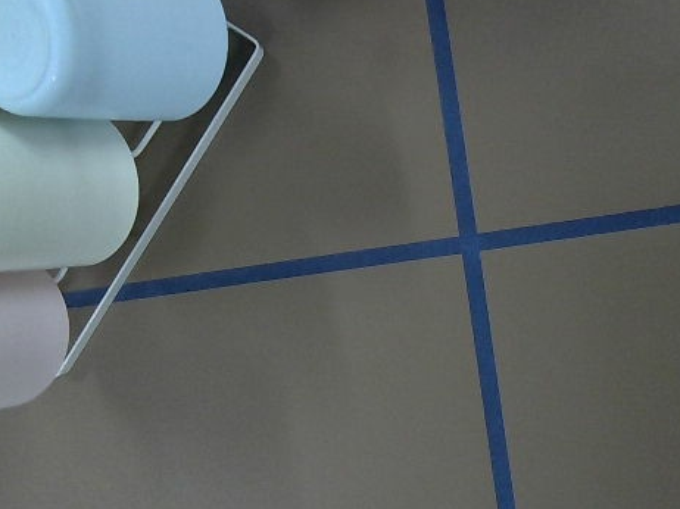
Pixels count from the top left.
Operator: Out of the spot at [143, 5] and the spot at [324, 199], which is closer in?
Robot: the spot at [143, 5]
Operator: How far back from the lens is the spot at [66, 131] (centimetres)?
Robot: around 27.8 centimetres
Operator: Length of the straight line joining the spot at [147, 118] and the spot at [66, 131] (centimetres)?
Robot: around 3.3 centimetres
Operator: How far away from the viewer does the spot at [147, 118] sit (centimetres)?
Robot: around 29.2 centimetres
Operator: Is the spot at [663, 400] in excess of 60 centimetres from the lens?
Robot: no
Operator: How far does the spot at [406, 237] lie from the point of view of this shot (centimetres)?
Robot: around 38.7 centimetres
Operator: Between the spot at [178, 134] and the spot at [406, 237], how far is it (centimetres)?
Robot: around 14.3 centimetres
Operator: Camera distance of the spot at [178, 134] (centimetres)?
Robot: around 39.2 centimetres
